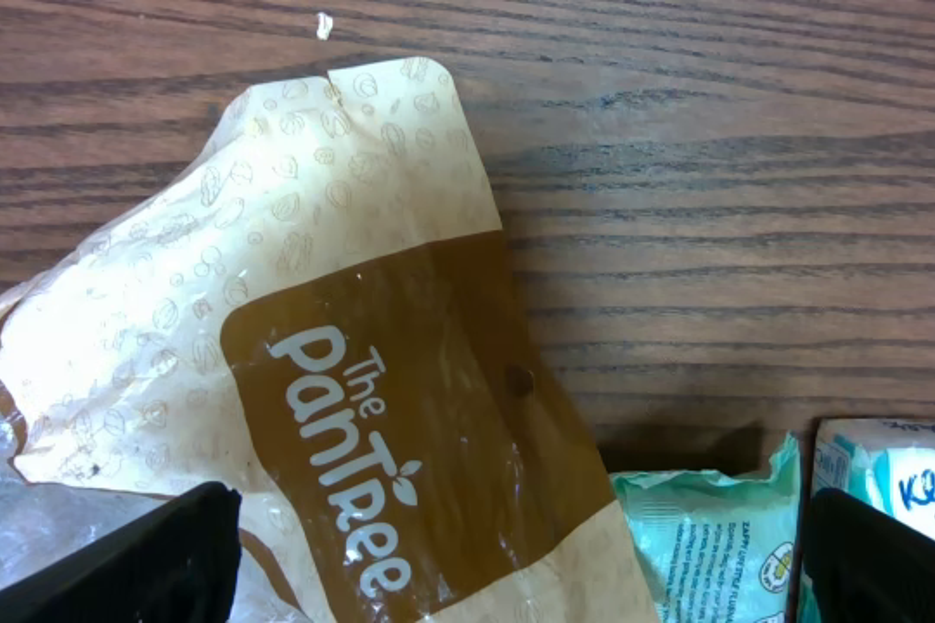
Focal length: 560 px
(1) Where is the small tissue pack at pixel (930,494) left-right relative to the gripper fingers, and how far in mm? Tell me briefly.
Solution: I'd say 97 mm right.
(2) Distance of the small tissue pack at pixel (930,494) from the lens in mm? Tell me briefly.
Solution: The small tissue pack at pixel (930,494) sits about 137 mm away.
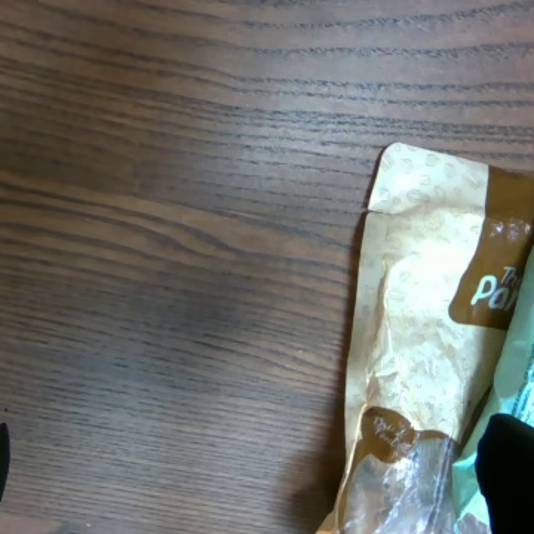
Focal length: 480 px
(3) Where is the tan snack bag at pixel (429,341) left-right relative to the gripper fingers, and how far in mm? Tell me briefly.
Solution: I'd say 80 mm right.
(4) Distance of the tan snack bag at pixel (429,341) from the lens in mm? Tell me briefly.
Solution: The tan snack bag at pixel (429,341) sits about 191 mm away.
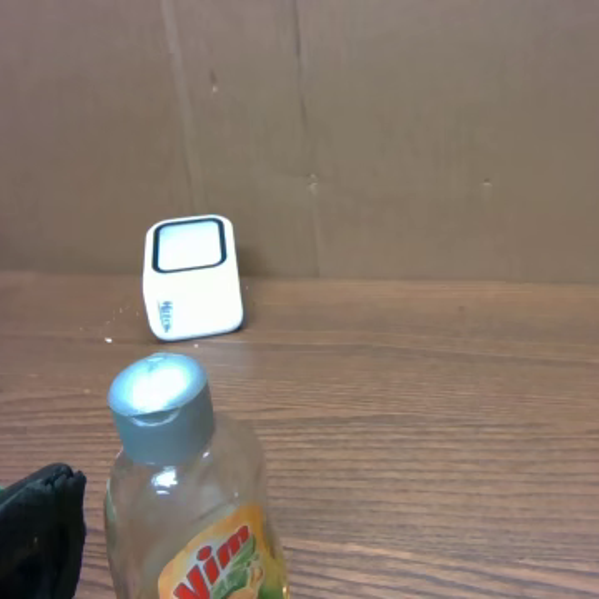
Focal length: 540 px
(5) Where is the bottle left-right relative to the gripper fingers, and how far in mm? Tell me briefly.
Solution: I'd say 60 mm left.
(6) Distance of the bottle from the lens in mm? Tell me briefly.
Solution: The bottle sits about 179 mm away.
